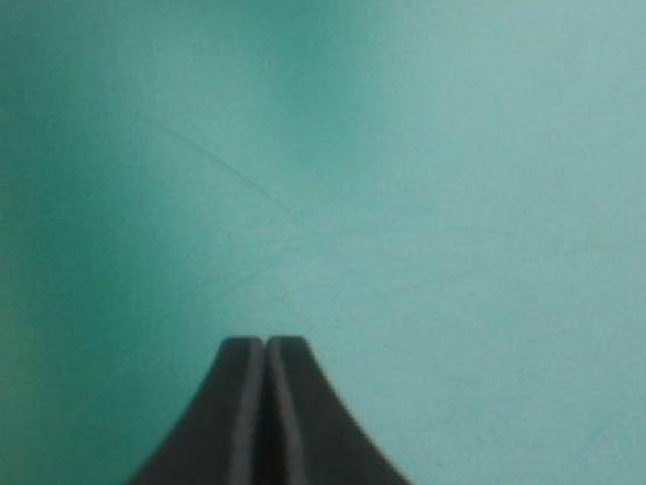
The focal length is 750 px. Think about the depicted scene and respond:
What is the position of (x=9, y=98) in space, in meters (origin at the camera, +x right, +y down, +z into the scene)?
(-0.207, -0.095, 0.484)

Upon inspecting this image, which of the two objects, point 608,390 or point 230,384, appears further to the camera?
point 608,390

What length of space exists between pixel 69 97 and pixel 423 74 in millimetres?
231

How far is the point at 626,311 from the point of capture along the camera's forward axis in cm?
41.7

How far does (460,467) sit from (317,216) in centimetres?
15.4

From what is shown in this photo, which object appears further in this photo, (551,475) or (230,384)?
(551,475)

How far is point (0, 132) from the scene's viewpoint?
0.472m

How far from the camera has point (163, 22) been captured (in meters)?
0.509

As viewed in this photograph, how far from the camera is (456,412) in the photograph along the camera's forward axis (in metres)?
0.393

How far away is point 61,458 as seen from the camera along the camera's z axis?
1.256 feet

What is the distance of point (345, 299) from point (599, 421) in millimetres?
137

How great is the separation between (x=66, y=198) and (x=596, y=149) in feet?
1.043

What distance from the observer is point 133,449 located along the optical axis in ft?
1.262

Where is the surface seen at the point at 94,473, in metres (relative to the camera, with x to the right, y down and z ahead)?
(-0.114, 0.115, 0.380)

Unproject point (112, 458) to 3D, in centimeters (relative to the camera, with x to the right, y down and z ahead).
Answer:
(-10.6, 10.8, 38.3)

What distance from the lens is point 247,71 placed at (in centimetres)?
48.9

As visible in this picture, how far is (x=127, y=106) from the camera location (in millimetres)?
479

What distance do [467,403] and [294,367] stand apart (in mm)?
306

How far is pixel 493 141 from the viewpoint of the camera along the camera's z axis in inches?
18.30

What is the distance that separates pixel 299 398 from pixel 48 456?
0.330m
